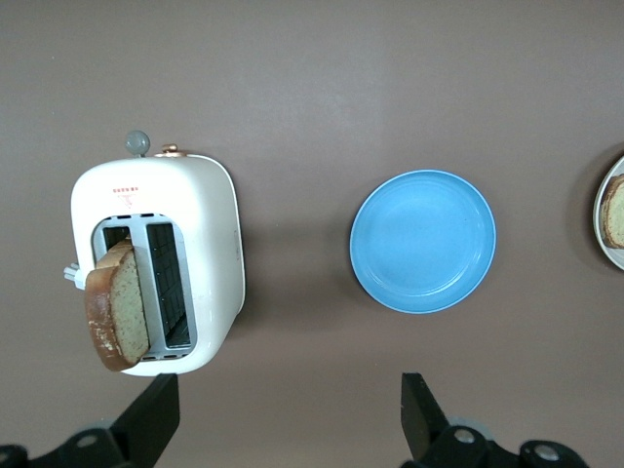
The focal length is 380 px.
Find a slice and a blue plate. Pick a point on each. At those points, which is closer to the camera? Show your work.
Slice: pixel (115, 314), depth ~ 31.8 cm
Blue plate: pixel (423, 233), depth ~ 52.3 cm
Depths: 31.8 < 52.3
Closer to the camera: slice
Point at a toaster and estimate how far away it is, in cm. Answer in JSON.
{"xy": [170, 200], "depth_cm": 35.1}
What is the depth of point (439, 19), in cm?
47.4
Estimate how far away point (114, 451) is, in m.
0.099
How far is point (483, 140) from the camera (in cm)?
50.5
